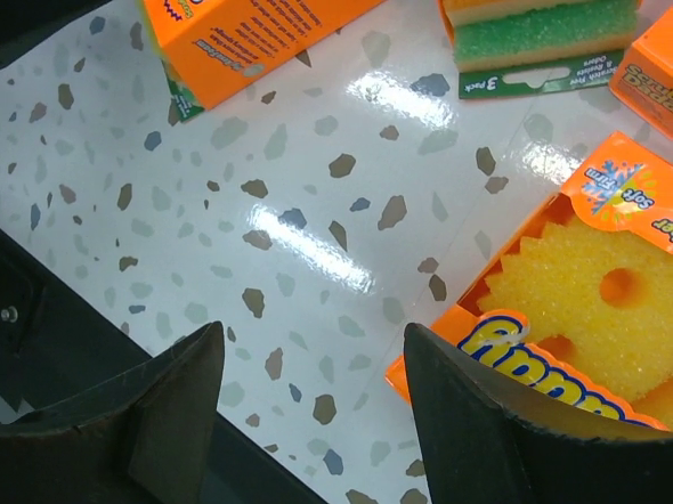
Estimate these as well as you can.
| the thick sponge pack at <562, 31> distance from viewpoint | 18.2 cm |
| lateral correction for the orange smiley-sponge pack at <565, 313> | right |
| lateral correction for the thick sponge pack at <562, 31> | right: 10.2 cm |
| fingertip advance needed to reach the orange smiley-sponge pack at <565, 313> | 1.9 cm |
